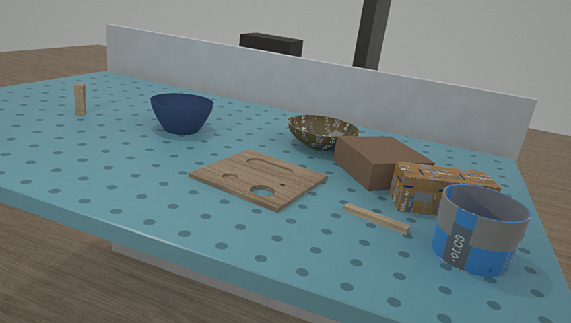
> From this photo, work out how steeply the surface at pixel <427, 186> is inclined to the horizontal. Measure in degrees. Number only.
90
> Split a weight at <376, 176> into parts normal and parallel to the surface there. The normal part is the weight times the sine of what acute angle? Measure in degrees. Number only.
0
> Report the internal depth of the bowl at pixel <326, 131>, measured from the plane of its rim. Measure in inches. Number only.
1.6
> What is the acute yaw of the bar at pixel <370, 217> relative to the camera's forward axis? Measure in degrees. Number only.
60
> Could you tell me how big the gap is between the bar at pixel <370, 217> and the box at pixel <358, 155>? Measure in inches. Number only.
3.4
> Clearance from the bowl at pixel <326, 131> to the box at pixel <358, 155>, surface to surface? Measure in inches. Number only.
0.2
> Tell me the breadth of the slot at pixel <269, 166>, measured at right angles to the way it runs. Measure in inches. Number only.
1.5
